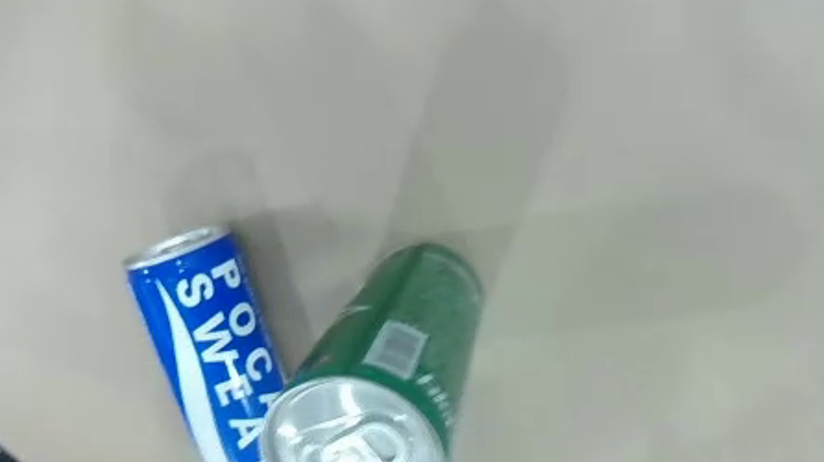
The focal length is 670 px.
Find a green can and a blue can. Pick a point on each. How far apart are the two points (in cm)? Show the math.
Green can: at (372, 392), depth: about 16.9 cm
Blue can: at (211, 361), depth: about 28.0 cm
Gap across the image: about 7.1 cm
Depth gap = 28.0 - 16.9 = 11.1 cm
Straight-line distance = sqrt(gap across the image^2 + depth gap^2) = sqrt(7.1^2 + 11.1^2) = 13.2 cm
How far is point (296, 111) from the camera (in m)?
0.277
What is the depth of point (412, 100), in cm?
26.5
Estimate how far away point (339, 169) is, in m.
0.282
